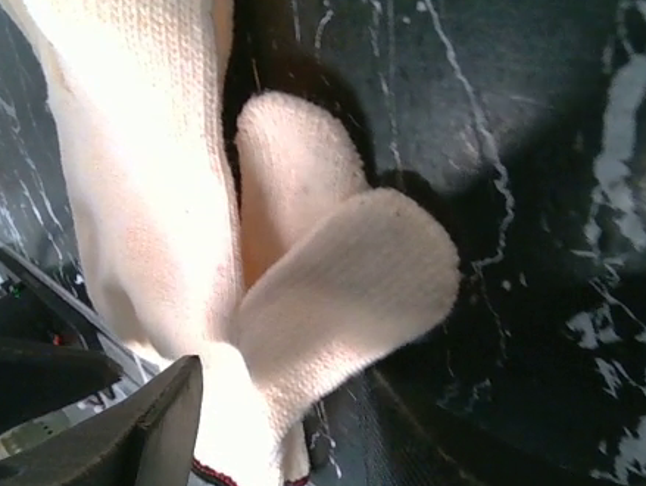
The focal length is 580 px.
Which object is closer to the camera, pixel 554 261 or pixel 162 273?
pixel 554 261

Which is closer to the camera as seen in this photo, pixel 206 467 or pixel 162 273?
pixel 162 273

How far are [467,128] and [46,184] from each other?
0.843 feet

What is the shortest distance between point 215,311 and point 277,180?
4.0 centimetres

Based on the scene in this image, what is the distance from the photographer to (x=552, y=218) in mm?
92

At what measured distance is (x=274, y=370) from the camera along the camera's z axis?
0.142 m

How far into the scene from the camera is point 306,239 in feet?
0.406

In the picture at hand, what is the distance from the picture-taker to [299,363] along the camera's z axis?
0.137 m

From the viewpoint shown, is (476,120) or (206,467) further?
(206,467)

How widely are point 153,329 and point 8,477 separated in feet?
0.346

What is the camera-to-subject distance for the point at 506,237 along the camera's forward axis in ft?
0.327

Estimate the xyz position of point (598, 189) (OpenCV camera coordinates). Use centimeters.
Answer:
(3.9, -0.7, 8.4)

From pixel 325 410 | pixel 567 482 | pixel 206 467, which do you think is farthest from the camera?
pixel 206 467

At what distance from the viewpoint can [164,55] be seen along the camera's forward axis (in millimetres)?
114

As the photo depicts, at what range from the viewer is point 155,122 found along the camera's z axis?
0.413 ft

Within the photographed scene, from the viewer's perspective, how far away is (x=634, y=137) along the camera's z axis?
0.256ft

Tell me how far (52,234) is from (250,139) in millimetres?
254

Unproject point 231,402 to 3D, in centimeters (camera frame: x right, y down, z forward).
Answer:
(-2.6, 4.6, 16.2)

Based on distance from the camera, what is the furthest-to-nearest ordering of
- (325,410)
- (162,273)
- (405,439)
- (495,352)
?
(325,410) → (162,273) → (495,352) → (405,439)

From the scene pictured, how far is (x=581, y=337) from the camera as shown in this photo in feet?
0.320

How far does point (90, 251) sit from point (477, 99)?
0.140 metres

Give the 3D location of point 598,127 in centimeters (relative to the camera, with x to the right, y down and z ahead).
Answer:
(3.7, -1.5, 8.1)
